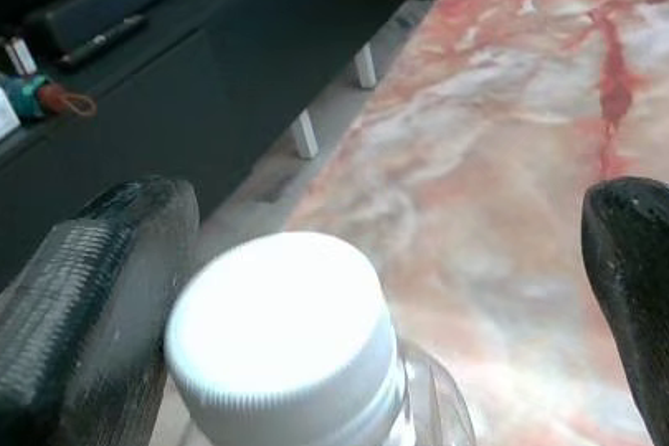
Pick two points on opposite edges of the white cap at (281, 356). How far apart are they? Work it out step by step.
True size ~ 2.5 cm
Opposite edges: (180, 390), (390, 320)
Size in pixels = sqrt((390 - 180)**2 + (390 - 320)**2) = 221 px
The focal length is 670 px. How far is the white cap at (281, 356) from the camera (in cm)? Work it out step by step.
Depth = focal length * true size / size in pixels = 670 * 2.5 / 221 = 7.6 cm
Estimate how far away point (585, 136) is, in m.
0.335
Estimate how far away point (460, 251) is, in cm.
28.7
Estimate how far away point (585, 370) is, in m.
0.221
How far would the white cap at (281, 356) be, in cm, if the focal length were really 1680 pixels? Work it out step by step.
Depth = focal length * true size / size in pixels = 1680 * 2.5 / 221 = 19.0 cm
